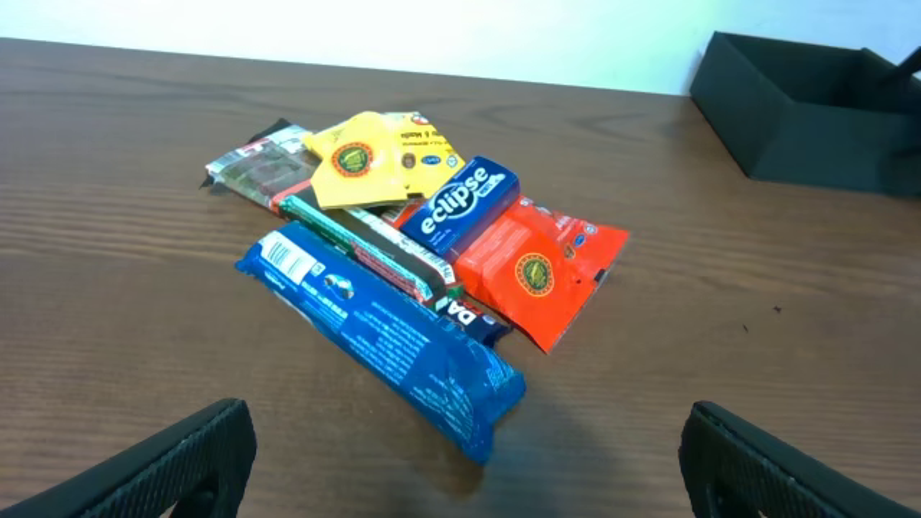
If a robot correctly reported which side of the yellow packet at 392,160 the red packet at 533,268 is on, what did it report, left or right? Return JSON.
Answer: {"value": "right"}
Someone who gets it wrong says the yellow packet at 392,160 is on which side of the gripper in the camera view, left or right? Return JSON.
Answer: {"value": "right"}
